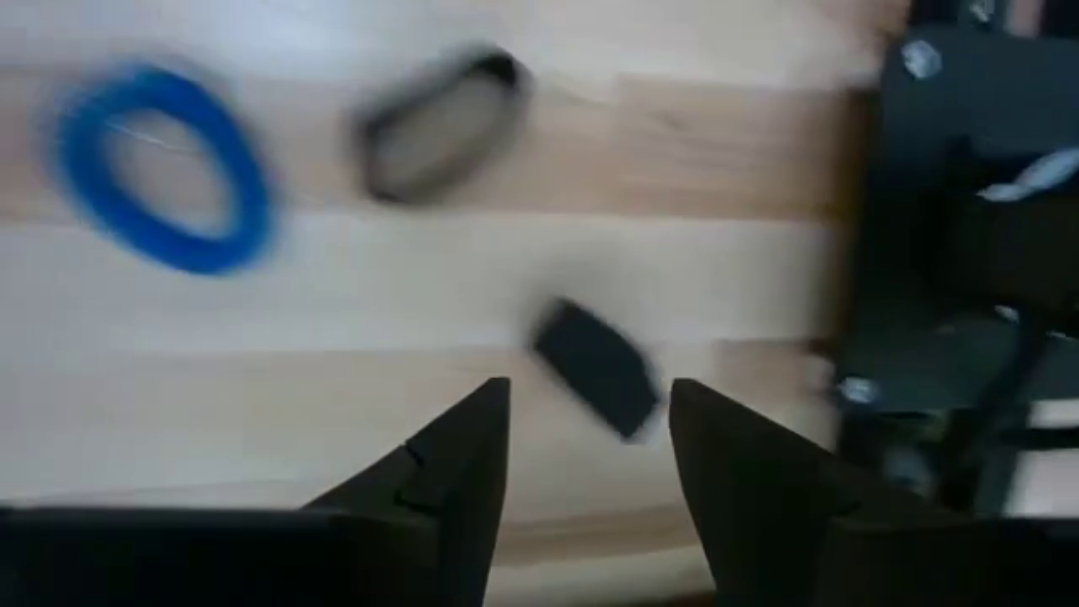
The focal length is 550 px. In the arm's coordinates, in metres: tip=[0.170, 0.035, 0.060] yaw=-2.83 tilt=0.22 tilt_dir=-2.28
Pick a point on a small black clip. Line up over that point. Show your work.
Small black clip: at (597, 366)
Spot straight below the gripper: (527, 305)
Gap right in the image ≈ 0.022 m
Gap up in the image ≈ -0.019 m
Image right, in the arm's axes = (cos(yaw), sin(yaw)) = (cos(-2.83), sin(-2.83)) = (-0.952, -0.307)
Image up, in the arm's axes = (-sin(yaw), cos(yaw)) = (0.307, -0.952)
Move = gap right · image right + gap up · image up = 0.022 · (-0.952, -0.307) + (-0.019) · (0.307, -0.952) = (-0.027, 0.011) m
Goal = tip + move = (0.170, 0.035) + (-0.027, 0.011) = (0.143, 0.046) m
Length of the move = √((-0.027)² + 0.011²) = 0.029 m
Lined up before the move (within 0.02 m)? 0.029 ≥ 0.02, so no
